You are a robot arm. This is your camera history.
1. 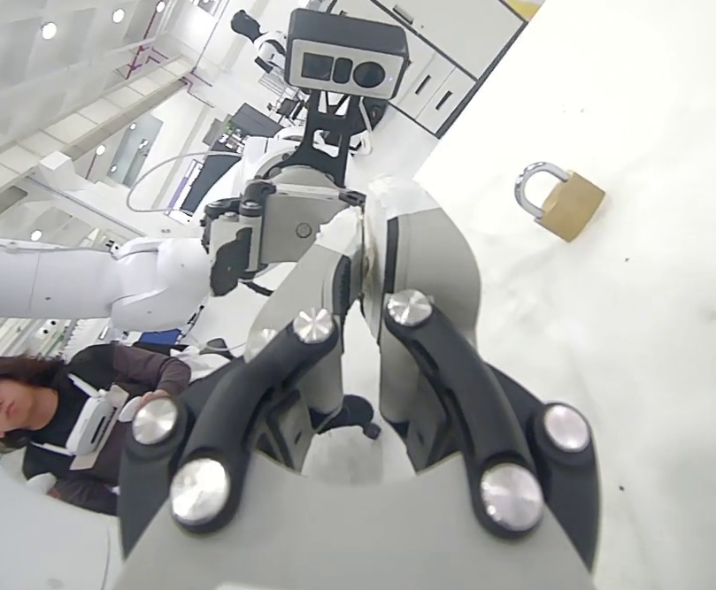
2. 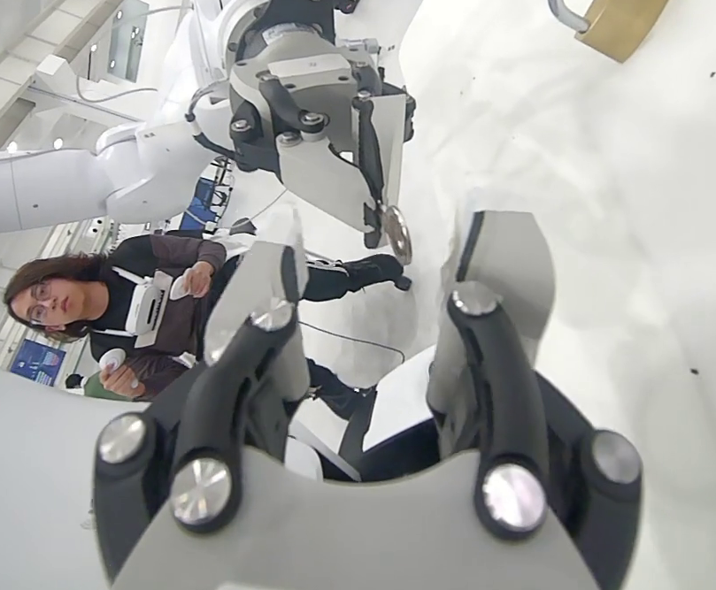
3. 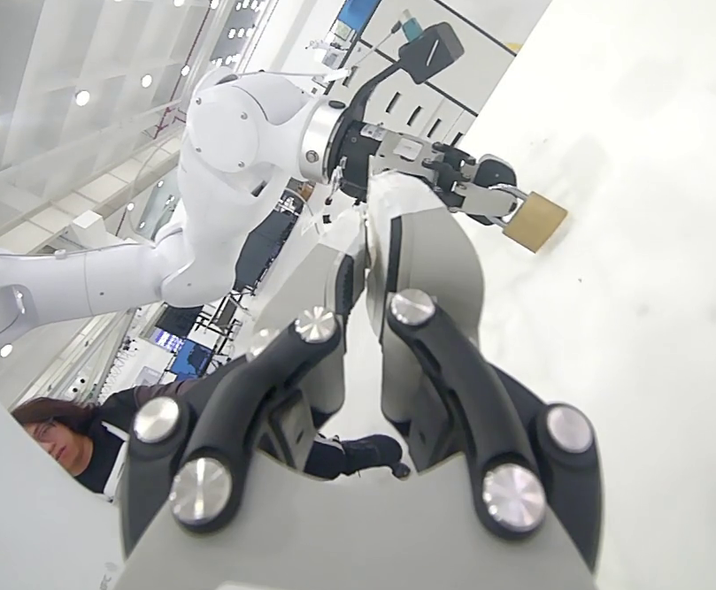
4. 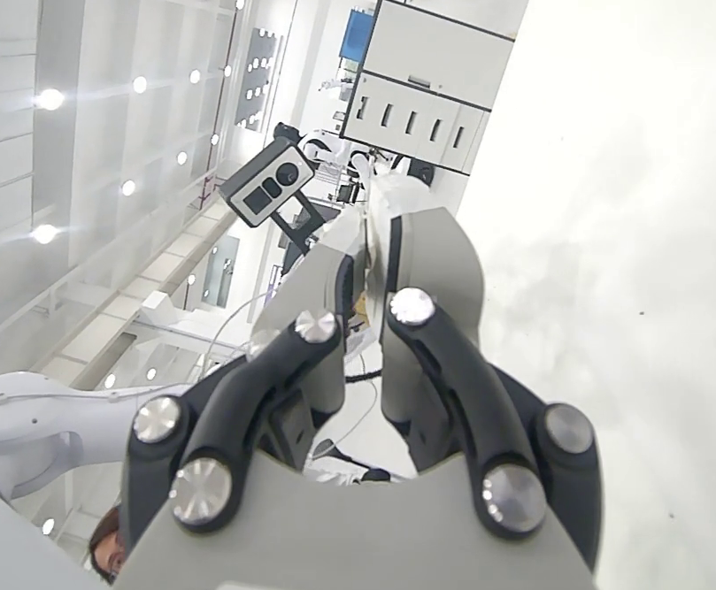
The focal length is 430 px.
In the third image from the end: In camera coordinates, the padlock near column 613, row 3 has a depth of 18.2 cm.
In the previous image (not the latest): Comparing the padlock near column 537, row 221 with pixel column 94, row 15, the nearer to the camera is the padlock near column 537, row 221.
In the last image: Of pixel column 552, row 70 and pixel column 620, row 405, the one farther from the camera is pixel column 552, row 70.
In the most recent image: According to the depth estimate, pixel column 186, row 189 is 562.3 cm from the camera.
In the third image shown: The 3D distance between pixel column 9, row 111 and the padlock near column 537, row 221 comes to 458.7 cm.
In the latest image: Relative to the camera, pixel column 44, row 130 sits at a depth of 321.2 cm.
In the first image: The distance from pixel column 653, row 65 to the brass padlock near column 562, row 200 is 12.9 cm.
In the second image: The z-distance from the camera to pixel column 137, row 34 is 461.4 cm.
